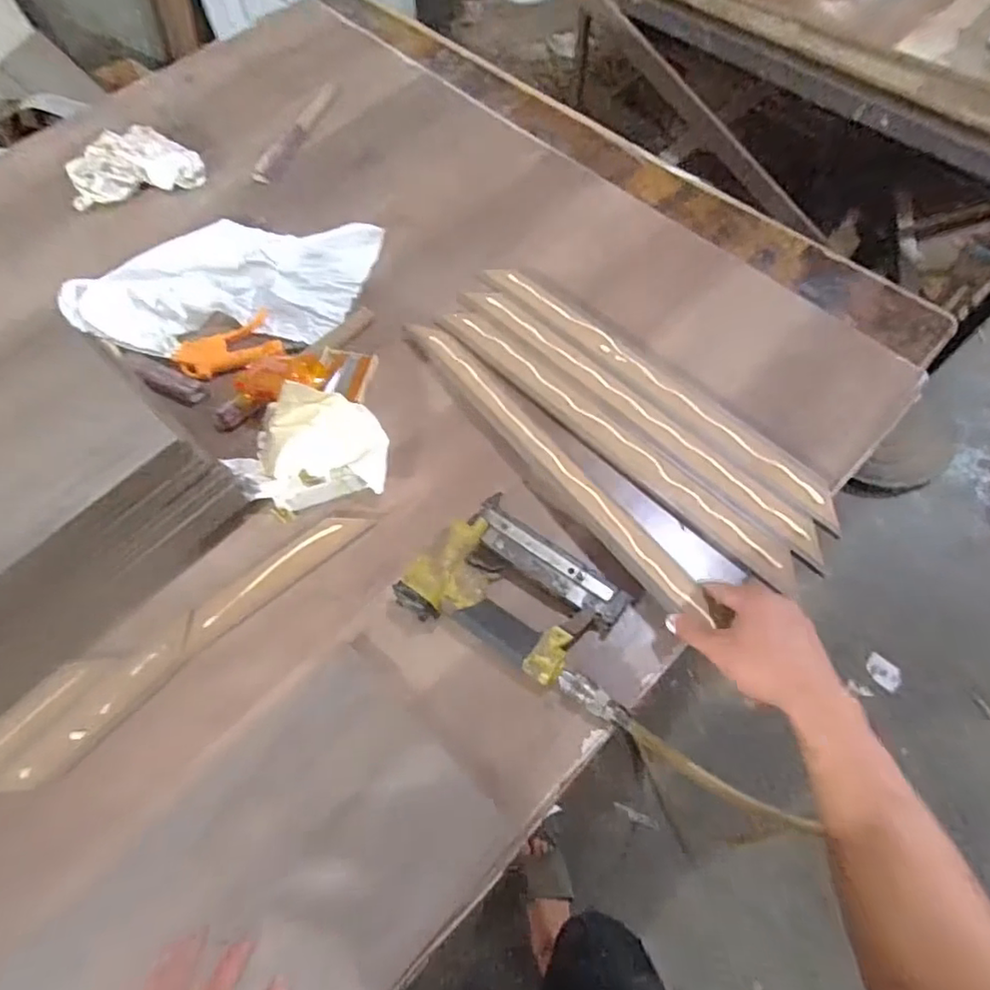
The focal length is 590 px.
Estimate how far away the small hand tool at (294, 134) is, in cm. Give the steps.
Opposite edges: (334, 83), (254, 182)
Actual span across the line of sight ≈ 19.7 cm
Span in pixels = √((334 − 254)² + (182 − 83)²) = 127 px
Depth = focal length × actual span ÷ span in pixels = 590 × 19.7 ÷ 127 = 91.5 cm
